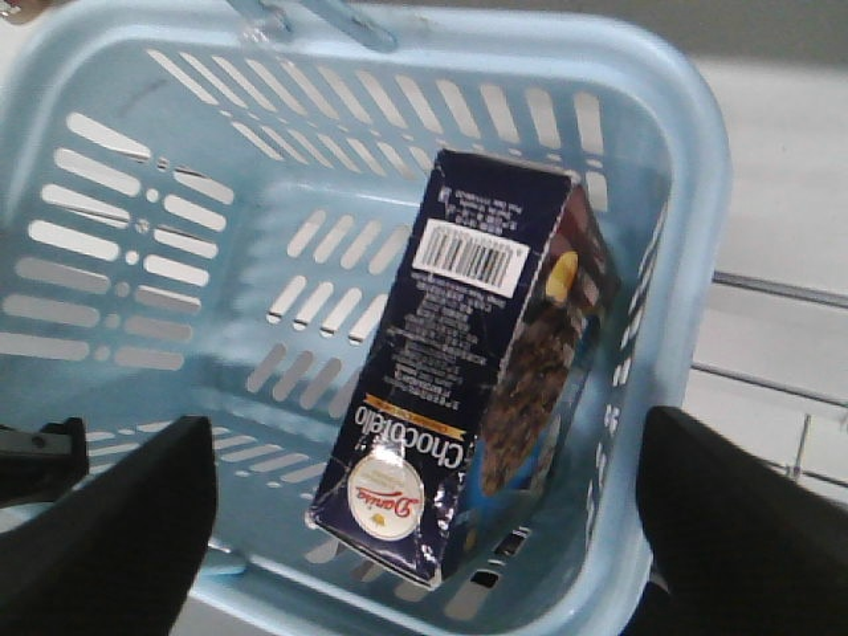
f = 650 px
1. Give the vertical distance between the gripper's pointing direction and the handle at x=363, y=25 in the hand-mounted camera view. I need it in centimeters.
7.7 cm up
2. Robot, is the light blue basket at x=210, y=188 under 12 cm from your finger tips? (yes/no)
no
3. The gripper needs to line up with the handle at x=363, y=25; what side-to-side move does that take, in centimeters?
1.8 cm left
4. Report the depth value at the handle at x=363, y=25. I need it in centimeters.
roughly 21.5 cm
